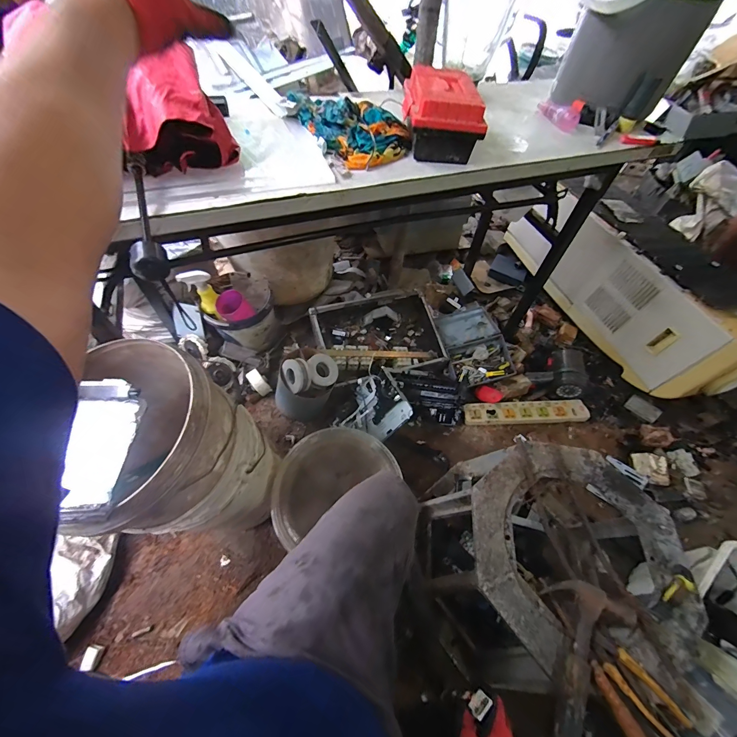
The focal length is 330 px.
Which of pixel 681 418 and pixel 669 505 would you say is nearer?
pixel 669 505

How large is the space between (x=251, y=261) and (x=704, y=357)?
4.384 ft

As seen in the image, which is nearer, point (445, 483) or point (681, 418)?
point (445, 483)

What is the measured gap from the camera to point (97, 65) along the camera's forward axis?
0.825ft

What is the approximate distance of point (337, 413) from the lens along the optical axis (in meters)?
1.026

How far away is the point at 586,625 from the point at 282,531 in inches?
22.60

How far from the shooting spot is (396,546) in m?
0.477

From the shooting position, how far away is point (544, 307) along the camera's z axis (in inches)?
51.98

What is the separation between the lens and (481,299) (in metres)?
1.357

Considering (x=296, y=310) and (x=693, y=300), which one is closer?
(x=693, y=300)

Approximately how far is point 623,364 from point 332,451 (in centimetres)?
99.5

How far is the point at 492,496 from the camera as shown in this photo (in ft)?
2.090

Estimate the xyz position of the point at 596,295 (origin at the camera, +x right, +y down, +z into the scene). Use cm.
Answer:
(80.5, -25.7, 115.7)

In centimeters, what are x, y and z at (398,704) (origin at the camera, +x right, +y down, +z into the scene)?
(6.5, 73.5, 71.7)

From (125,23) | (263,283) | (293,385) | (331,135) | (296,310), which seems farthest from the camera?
(296,310)

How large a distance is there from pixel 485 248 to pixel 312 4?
5.059 ft

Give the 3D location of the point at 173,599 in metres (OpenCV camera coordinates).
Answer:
(-0.485, 0.576, 0.817)

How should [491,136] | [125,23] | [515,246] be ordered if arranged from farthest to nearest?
[515,246] → [491,136] → [125,23]

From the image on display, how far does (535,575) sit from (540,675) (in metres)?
0.321

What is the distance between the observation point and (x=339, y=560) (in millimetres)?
454

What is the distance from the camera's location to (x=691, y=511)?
3.041 ft

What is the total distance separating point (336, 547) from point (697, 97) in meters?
2.753

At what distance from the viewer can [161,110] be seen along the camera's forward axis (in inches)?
17.55
